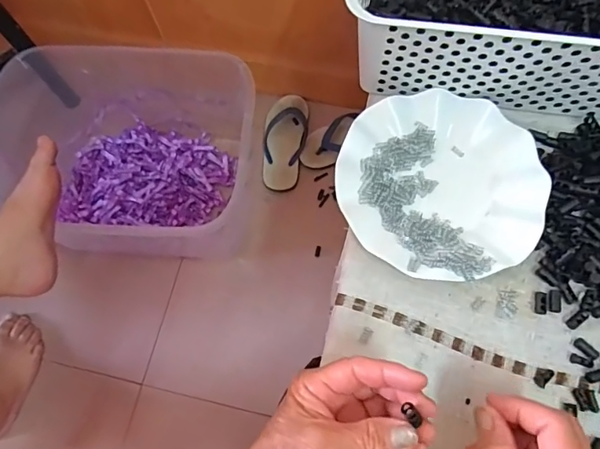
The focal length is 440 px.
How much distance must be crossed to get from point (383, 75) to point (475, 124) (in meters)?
0.101

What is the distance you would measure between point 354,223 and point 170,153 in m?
0.658

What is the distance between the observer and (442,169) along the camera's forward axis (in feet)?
1.390

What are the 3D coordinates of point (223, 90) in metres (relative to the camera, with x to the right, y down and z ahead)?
(-0.179, -0.313, 1.033)

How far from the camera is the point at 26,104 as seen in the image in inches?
41.10

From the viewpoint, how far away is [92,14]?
40.15 inches

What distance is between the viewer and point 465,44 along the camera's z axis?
1.191 ft

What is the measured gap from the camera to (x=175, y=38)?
923 mm

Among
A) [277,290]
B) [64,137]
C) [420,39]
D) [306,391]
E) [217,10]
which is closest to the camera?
[306,391]

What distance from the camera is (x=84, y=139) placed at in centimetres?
99.6

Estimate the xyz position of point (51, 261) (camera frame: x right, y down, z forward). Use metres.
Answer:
(-0.354, 0.053, 0.629)

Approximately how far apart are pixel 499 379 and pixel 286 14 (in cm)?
69.9

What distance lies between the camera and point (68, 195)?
916 mm

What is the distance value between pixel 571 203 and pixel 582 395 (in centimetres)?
16.1

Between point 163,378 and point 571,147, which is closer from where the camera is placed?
point 571,147

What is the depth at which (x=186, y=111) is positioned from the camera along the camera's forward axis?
3.431ft

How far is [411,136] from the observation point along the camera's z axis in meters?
0.427

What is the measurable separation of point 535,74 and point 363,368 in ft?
0.963

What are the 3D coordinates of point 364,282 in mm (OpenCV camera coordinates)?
(57, 52, 393)

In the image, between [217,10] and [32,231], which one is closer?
[32,231]

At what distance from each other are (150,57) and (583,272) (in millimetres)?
892

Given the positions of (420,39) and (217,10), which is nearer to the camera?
(420,39)

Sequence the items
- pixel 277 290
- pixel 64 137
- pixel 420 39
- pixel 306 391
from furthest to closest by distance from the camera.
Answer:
pixel 64 137, pixel 277 290, pixel 420 39, pixel 306 391
